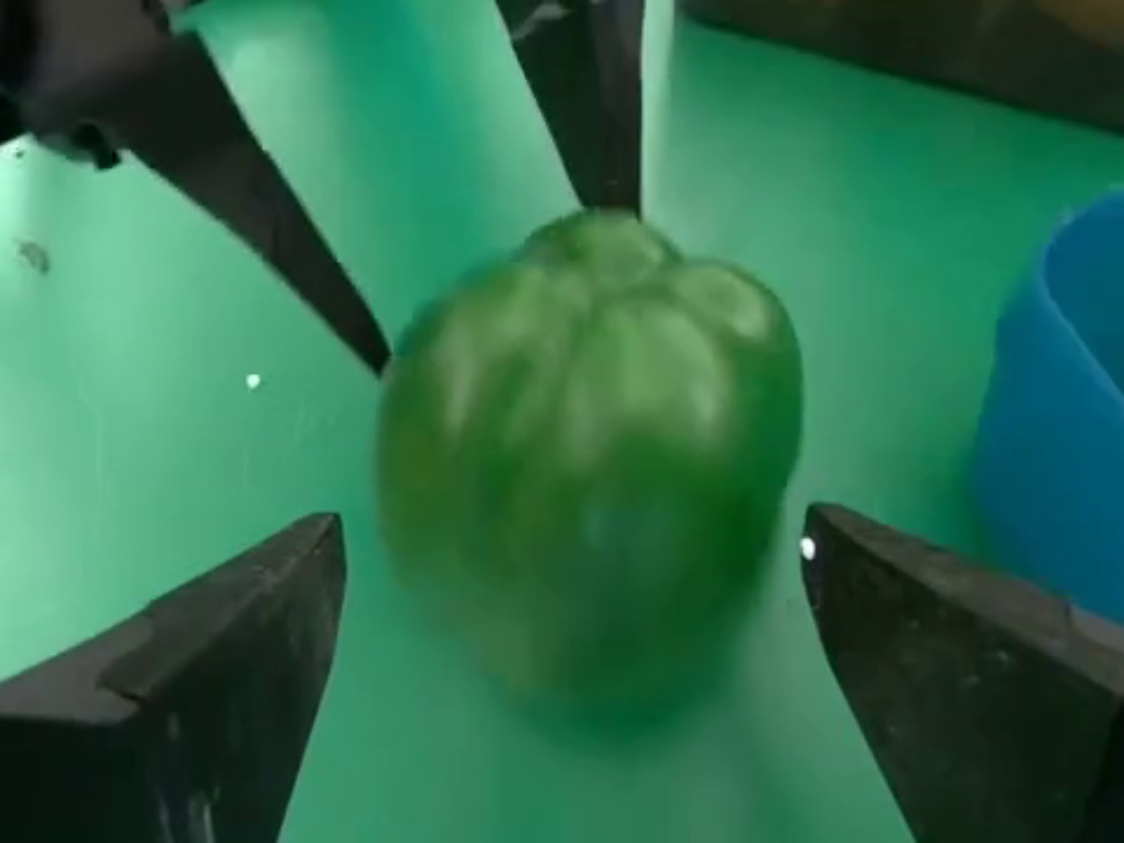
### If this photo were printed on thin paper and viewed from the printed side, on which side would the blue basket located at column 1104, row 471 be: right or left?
Right.

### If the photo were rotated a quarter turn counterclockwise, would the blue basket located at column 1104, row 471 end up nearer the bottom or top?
Top.

